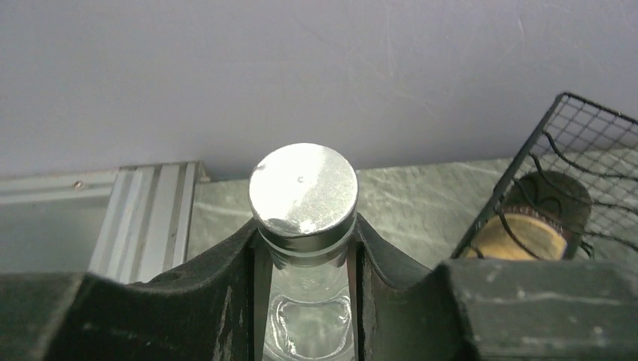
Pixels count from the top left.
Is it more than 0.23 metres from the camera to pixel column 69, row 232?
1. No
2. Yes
2. Yes

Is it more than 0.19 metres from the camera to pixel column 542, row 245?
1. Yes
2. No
1. Yes

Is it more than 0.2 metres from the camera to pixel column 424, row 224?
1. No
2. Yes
2. Yes

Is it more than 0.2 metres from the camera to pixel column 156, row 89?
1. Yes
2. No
1. Yes

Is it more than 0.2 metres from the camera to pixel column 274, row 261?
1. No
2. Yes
1. No

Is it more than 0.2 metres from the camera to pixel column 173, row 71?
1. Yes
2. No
1. Yes

